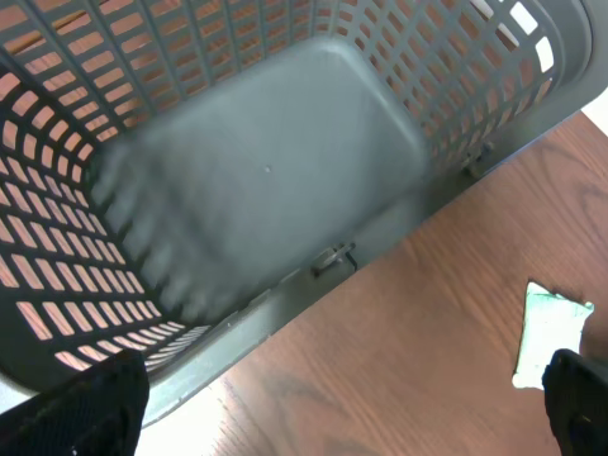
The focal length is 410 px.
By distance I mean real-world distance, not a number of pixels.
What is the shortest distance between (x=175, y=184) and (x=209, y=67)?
14.0 cm

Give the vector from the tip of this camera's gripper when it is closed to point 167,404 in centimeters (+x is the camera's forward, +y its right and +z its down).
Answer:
(10.2, -7.1, 4.8)

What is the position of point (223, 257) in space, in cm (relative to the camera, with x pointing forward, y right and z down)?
(47.9, -9.0, 3.4)

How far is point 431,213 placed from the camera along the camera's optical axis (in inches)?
8.95

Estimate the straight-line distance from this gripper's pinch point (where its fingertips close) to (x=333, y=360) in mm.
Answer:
397

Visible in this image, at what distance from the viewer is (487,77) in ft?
1.242

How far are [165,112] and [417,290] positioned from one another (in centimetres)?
37.1

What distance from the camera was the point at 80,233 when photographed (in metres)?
0.398

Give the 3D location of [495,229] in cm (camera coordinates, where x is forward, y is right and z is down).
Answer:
(52.0, 25.3, 0.3)

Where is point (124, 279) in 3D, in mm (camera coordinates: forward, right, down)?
(432, -180, 52)

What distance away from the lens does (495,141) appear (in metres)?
0.238

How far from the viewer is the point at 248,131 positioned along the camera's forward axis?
516mm

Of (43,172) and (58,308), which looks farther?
(43,172)

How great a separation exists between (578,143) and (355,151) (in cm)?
33.5

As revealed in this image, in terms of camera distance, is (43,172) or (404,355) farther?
(404,355)

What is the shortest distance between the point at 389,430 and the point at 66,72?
48.3 centimetres

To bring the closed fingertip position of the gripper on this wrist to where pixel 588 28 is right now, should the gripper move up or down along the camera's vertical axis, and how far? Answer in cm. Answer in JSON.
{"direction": "up", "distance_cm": 17.6}

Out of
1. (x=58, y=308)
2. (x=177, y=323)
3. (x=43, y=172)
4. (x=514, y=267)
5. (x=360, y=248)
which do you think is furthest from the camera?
(x=514, y=267)

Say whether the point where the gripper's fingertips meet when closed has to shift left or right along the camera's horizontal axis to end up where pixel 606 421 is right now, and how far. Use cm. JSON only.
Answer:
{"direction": "right", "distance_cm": 4.7}

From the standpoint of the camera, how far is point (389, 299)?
0.492m

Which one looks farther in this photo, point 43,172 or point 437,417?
point 437,417

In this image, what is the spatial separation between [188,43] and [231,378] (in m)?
0.358

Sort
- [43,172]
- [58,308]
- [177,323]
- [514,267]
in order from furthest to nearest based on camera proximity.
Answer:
[514,267] → [177,323] → [43,172] → [58,308]

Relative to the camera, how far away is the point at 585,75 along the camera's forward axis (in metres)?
0.258

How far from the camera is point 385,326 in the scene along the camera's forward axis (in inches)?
19.08

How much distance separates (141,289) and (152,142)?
0.568ft

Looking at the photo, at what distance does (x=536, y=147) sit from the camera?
0.553m
